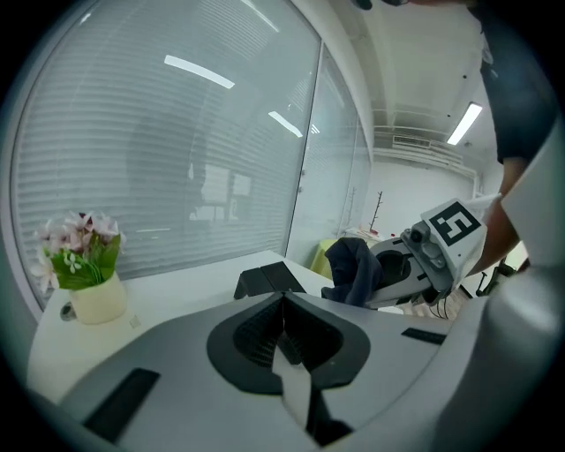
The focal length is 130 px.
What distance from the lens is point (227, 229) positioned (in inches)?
19.05

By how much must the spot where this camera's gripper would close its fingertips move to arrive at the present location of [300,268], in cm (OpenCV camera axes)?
(6.8, 11.7, 41.6)

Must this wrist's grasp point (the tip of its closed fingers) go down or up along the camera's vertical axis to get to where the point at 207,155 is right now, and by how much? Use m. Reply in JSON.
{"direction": "up", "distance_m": 0.277}

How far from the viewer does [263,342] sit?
0.229ft

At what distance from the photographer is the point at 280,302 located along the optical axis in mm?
94

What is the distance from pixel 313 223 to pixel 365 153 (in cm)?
203.7

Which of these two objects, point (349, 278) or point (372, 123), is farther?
point (372, 123)

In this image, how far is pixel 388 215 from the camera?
2.591m

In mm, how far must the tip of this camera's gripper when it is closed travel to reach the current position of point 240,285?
204

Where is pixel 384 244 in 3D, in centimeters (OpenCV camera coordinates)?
(16.2, 2.7, 18.0)

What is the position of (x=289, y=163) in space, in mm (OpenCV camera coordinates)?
(36, -322, 636)

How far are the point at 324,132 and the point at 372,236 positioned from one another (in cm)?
157.4

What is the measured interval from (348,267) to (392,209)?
11.372ft

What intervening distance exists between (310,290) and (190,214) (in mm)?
450

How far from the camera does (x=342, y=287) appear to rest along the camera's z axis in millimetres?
144

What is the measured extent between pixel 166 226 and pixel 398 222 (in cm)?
371.2

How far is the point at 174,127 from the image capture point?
252 mm

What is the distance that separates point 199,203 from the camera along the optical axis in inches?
14.96

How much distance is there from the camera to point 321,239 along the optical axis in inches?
47.94

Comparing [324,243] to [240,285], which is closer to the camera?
[240,285]

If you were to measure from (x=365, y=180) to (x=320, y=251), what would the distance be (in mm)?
2206

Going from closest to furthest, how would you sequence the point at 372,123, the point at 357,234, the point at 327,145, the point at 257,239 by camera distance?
the point at 257,239 → the point at 327,145 → the point at 357,234 → the point at 372,123

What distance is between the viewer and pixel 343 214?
1586mm

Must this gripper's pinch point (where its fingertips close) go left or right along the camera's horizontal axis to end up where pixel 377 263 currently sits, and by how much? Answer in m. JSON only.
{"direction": "right", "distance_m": 0.110}

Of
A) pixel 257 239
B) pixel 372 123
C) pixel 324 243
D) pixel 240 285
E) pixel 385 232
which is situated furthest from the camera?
pixel 385 232

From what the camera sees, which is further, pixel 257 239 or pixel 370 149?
pixel 370 149

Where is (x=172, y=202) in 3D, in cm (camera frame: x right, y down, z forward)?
(-31.4, -7.1, 31.7)
